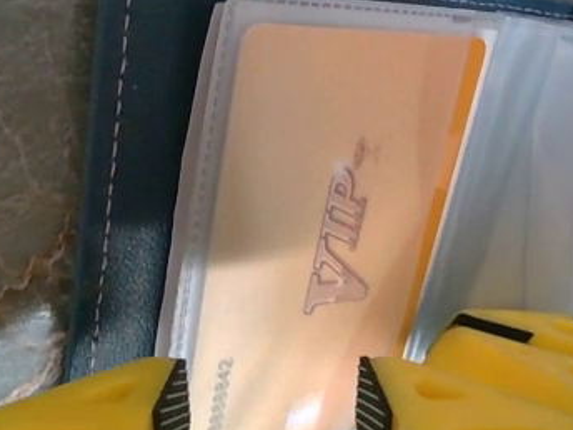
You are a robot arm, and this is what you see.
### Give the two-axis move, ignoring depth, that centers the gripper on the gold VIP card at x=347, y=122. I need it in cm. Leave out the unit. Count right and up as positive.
(1, 3)

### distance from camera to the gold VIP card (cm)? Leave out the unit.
10

